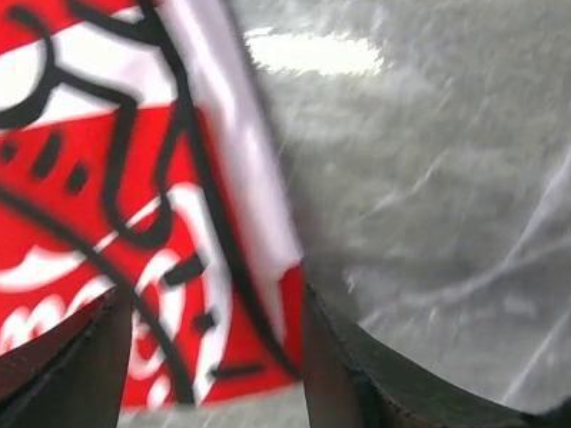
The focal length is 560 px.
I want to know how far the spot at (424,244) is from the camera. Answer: ~17.9 cm.
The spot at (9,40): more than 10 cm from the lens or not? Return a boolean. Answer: True
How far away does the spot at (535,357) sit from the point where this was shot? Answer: ~17.6 cm.
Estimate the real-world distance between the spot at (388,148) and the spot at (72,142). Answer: ~10.0 cm.
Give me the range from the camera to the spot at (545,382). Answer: ~17.7 cm.
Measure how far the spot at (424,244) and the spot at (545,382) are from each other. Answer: ~5.6 cm.
